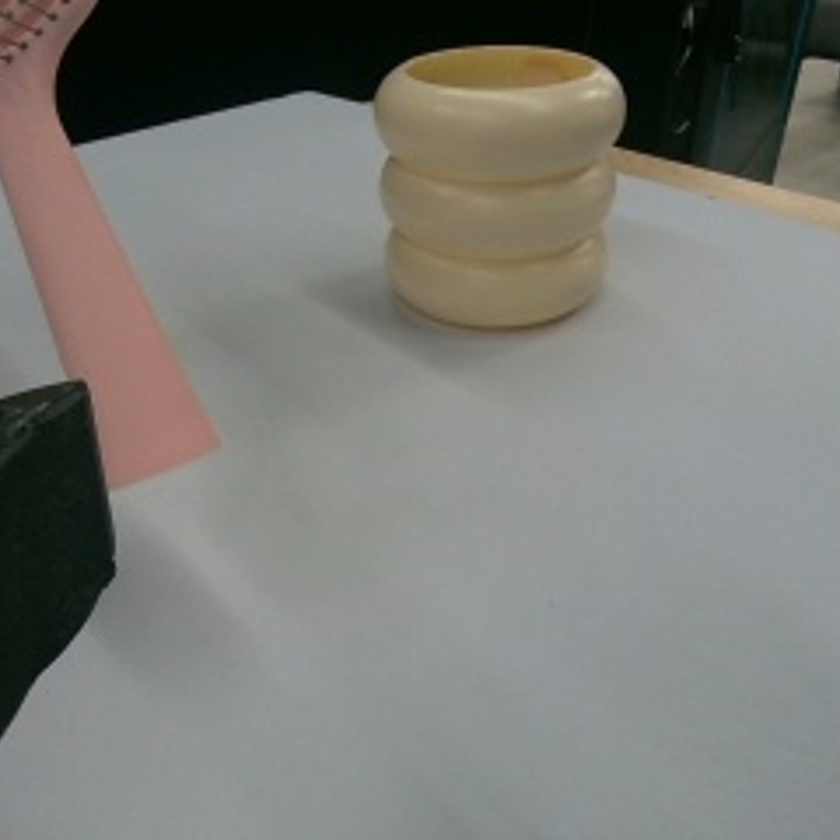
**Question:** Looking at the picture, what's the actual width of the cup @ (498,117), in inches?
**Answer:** My estimate is 3.8in.

